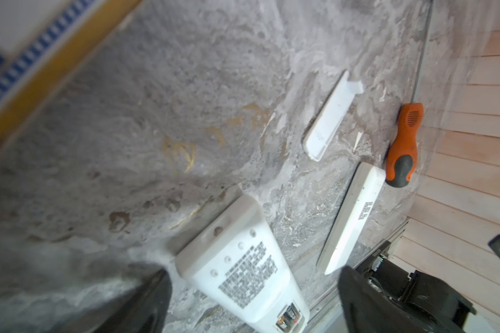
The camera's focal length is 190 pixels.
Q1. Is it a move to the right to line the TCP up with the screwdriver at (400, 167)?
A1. yes

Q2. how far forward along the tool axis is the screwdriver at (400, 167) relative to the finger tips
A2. 15.0 centimeters

